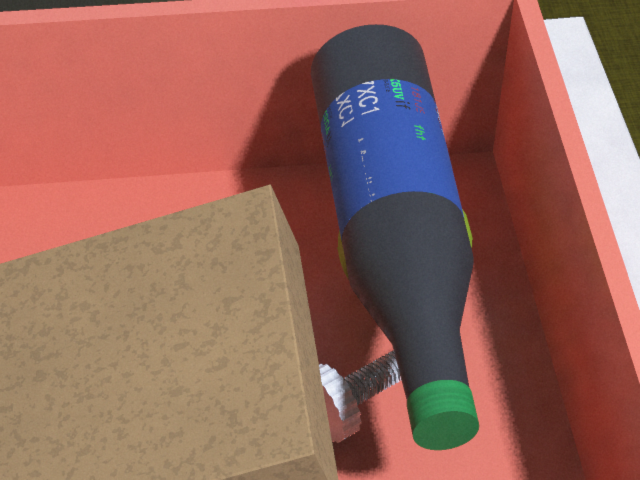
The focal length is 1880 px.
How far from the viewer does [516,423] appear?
0.951m

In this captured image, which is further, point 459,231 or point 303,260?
point 303,260

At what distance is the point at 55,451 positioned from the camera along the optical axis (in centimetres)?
79.9

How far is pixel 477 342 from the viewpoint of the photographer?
0.987 m

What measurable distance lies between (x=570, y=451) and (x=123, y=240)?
252mm

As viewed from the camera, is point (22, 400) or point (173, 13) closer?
point (22, 400)

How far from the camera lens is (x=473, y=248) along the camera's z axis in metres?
1.033

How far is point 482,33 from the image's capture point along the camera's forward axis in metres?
1.018

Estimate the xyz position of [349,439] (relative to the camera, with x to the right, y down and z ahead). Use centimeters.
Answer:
(1.5, 10.0, 94.1)

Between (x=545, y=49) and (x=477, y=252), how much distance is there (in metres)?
0.125

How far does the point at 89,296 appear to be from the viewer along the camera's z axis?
848 millimetres

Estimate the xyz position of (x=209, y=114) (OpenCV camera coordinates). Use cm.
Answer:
(-6.1, -6.9, 103.5)

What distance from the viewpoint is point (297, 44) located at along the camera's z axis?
1.006 metres

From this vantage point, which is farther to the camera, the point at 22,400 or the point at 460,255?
the point at 460,255

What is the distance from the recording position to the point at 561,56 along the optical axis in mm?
1149

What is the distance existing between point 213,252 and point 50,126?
217 millimetres

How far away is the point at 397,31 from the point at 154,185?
0.597 ft

